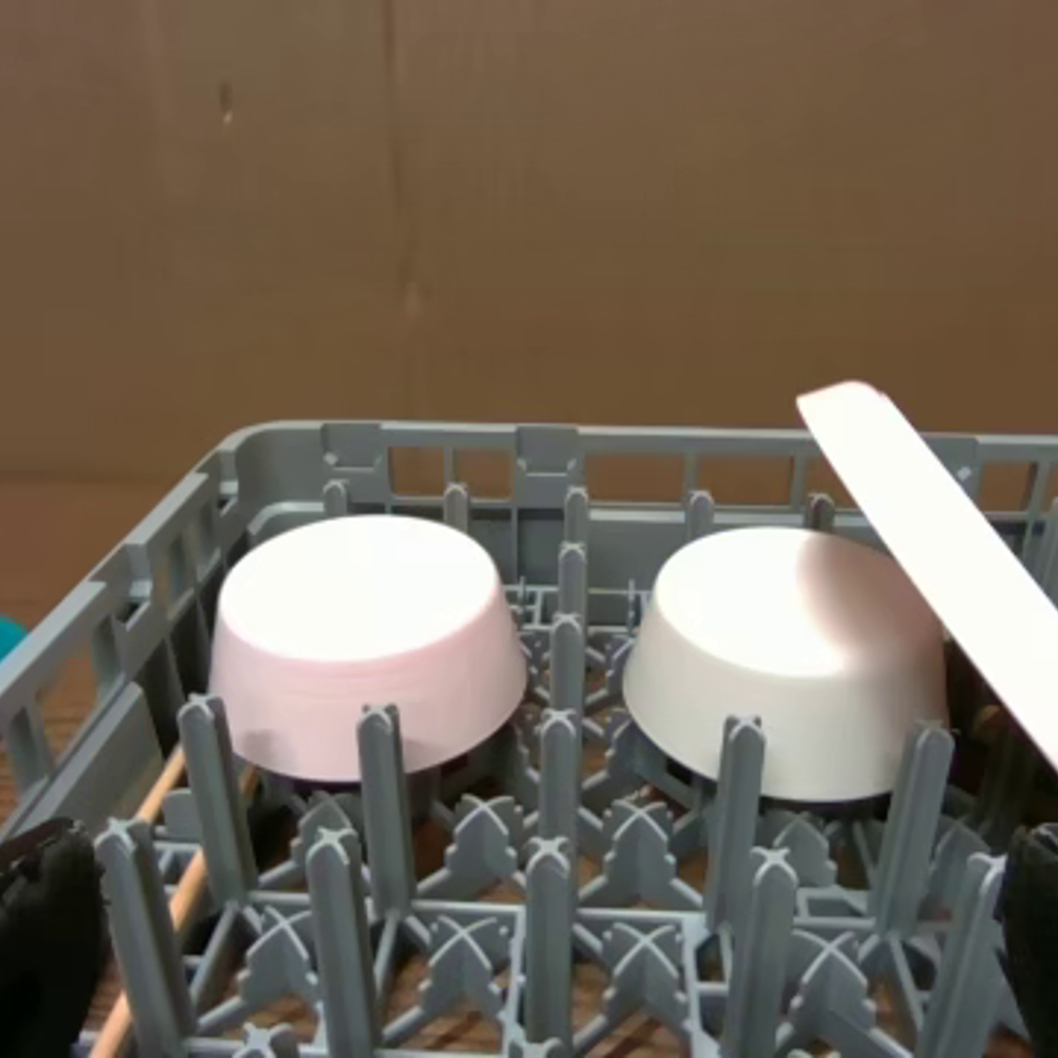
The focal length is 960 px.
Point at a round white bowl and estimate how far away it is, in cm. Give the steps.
Location: (792, 642)
Edge pixels: (644, 618), (945, 708)
Span in the image = sqrt((945 - 644)^2 + (708 - 618)^2) = 314 px
Physical span: about 10.4 cm
Distance = focal length * physical span / span in the image = 960 * 10.4 / 314 = 31.8 cm
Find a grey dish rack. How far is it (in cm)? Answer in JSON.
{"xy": [774, 927], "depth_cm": 23.2}
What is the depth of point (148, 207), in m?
0.590
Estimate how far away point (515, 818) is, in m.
0.338
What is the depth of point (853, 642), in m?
0.306
